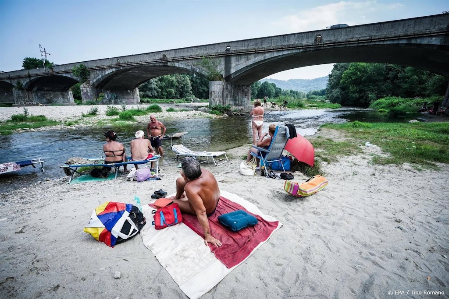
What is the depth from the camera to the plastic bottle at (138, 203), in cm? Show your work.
Edge pixels: (136, 195), (141, 212)
Actual size parallel to the image plane ≈ 28.9 cm
Apparent size = √((141 - 136)² + (212 - 195)²) = 18 px
Focal length ≈ 200 px
Distance = focal length · actual size / apparent size = 200 · 28.9 / 18 = 321.1 cm
